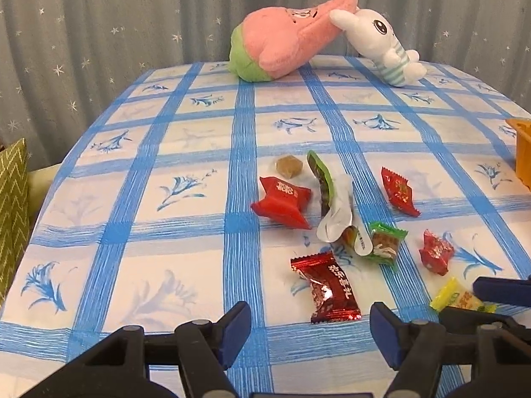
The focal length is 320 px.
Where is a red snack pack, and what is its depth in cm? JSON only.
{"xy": [330, 287], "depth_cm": 19.6}
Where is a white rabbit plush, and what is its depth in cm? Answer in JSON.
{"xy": [368, 31], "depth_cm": 42.1}
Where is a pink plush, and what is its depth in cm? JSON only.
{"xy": [281, 38], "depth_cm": 41.5}
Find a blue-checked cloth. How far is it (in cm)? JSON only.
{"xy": [149, 233], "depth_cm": 24.0}
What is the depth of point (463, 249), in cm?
24.5
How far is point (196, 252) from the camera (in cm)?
23.0
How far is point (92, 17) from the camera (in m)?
0.479
